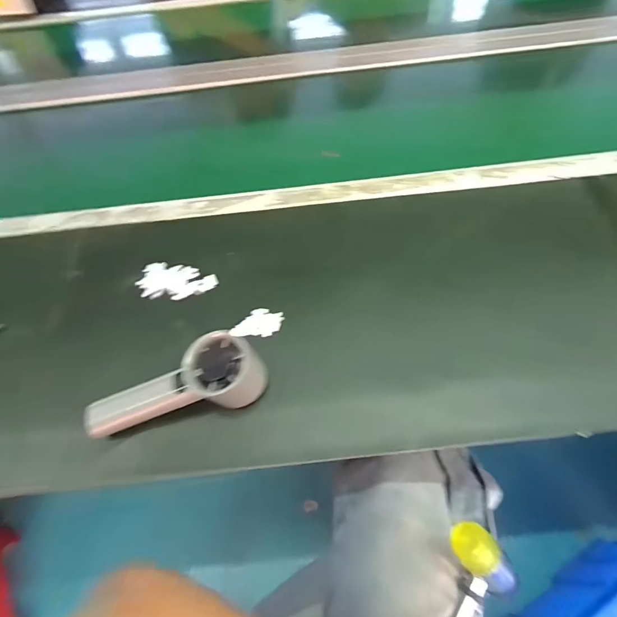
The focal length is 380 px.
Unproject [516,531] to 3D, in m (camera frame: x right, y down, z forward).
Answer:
(0.483, 0.517, 0.891)

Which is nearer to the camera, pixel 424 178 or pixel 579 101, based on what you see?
pixel 424 178

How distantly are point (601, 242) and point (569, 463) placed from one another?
715 millimetres

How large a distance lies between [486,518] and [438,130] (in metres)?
1.259

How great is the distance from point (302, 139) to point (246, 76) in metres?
0.265

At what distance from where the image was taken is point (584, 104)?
49.26 inches

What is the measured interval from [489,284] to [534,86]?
3.796 ft

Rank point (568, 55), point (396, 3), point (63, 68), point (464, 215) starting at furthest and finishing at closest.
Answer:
1. point (396, 3)
2. point (568, 55)
3. point (63, 68)
4. point (464, 215)

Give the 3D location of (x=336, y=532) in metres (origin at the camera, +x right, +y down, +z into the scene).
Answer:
(0.031, 0.252, 0.433)

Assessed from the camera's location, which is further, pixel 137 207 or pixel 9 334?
pixel 137 207

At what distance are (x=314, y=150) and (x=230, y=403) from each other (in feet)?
3.932

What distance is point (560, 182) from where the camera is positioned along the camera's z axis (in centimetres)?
48.4

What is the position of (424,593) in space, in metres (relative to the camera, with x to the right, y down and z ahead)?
(0.112, 0.276, 0.372)

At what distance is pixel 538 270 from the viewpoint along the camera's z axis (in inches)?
17.00

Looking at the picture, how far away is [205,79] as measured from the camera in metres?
1.111

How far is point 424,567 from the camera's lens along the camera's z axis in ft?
1.263

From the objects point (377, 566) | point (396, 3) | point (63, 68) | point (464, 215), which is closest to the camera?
point (377, 566)

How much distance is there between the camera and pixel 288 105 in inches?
49.74

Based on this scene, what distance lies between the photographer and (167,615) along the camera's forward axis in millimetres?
241

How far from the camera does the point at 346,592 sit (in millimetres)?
397

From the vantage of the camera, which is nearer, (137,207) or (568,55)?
(137,207)

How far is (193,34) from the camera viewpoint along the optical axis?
4.083ft
